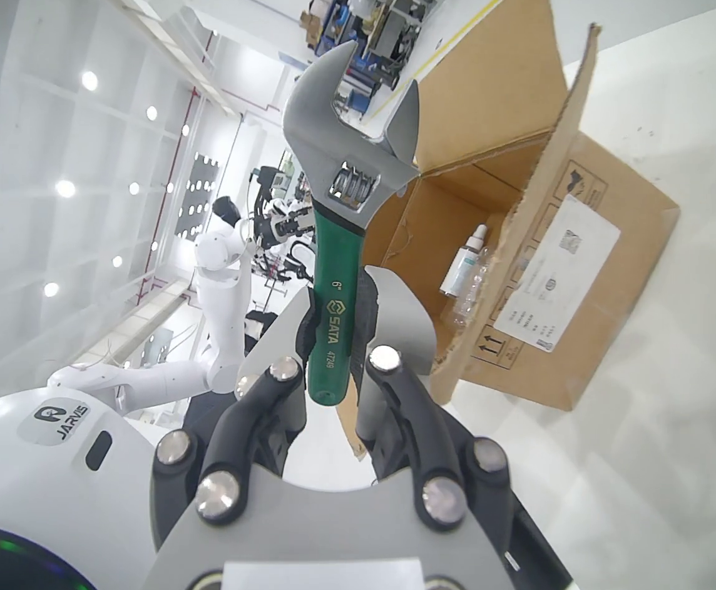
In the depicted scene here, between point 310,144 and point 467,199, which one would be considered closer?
point 310,144

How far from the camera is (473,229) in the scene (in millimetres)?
556

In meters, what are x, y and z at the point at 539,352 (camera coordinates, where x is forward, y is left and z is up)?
(0.295, -0.175, -0.056)

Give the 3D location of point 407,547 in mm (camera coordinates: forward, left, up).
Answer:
(53, -9, -45)

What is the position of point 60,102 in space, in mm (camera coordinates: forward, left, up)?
(3000, 3497, 2277)

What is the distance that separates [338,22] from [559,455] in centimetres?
617.7

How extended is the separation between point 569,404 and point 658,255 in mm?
175

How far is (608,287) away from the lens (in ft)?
0.951

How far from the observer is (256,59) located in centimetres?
567.4

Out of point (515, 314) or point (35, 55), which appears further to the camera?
point (35, 55)

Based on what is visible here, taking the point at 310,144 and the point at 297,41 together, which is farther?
the point at 297,41

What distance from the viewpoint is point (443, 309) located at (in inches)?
23.43

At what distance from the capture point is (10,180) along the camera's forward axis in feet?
8.909

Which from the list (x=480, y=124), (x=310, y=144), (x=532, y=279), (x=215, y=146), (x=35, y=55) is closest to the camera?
(x=310, y=144)

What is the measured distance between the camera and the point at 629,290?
29.6cm

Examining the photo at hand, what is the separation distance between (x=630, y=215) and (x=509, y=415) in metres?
0.267

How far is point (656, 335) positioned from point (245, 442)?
0.366 m

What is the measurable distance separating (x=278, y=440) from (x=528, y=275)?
26.1 centimetres

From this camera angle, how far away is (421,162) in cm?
51.6

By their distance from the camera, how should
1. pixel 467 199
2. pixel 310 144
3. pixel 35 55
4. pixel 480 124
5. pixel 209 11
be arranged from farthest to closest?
pixel 209 11 > pixel 35 55 > pixel 467 199 > pixel 480 124 > pixel 310 144

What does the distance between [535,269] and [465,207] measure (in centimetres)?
30.9

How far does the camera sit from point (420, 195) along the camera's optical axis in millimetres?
529

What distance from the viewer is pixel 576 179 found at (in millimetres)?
252
